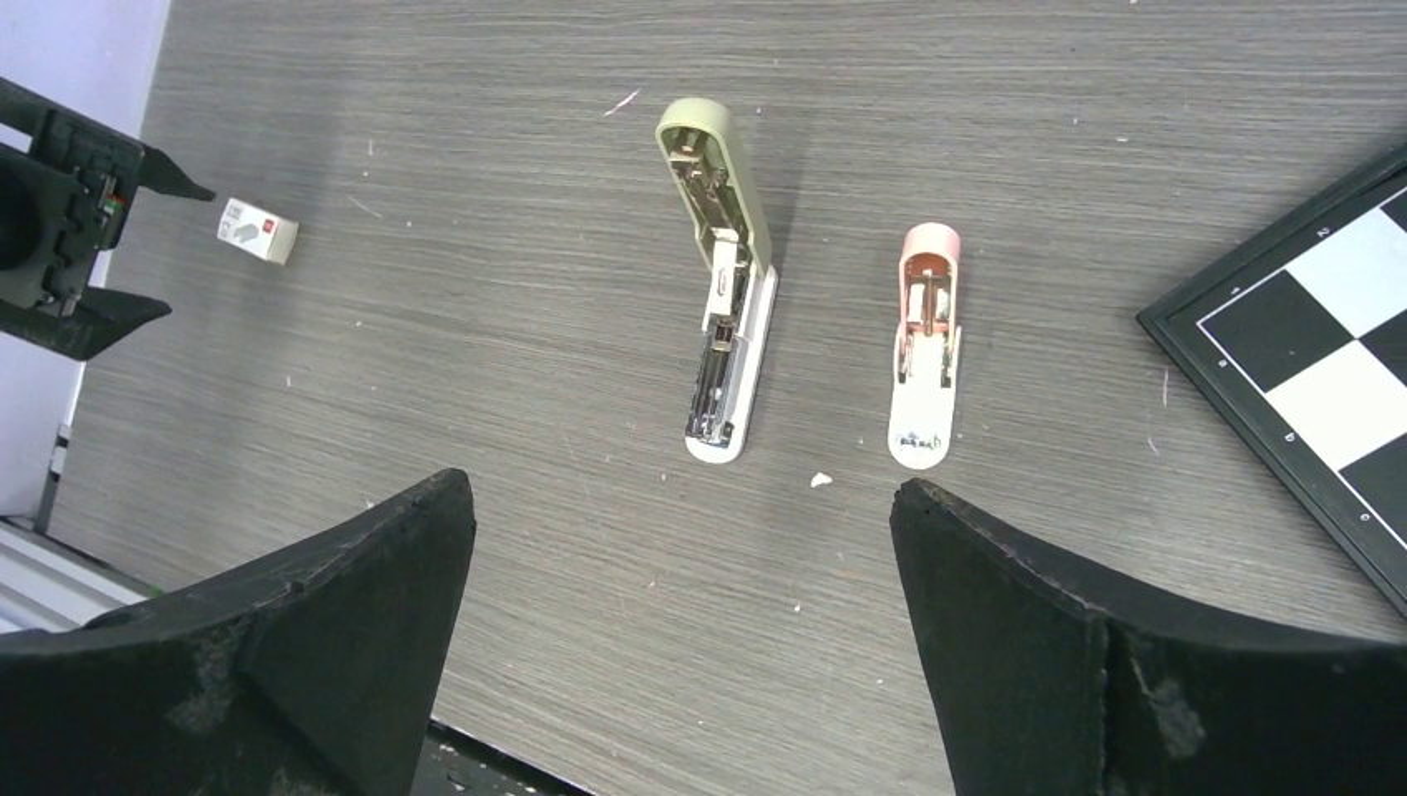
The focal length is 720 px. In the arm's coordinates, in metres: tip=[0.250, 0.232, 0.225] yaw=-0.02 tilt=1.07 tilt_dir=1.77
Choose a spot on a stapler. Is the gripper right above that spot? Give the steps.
Stapler: at (696, 133)
Spot straight below the gripper: (849, 506)
Gap right in the picture ≈ -0.034 m
Gap up in the picture ≈ 0.138 m
Picture right, in the arm's axes = (cos(yaw), sin(yaw)) = (cos(-0.02), sin(-0.02)) = (1.000, -0.020)
Picture up, in the arm's axes = (-sin(yaw), cos(yaw)) = (0.020, 1.000)
Move = gap right · picture right + gap up · picture up = -0.034 · (1.000, -0.020) + 0.138 · (0.020, 1.000) = (-0.031, 0.139) m
New position = tip + move = (0.250, 0.232) + (-0.031, 0.139) = (0.219, 0.371) m
Distance to move = √((-0.031)² + 0.139²) = 0.142 m
Lined up (within 0.02 m)? 0.142 ≥ 0.02, so no
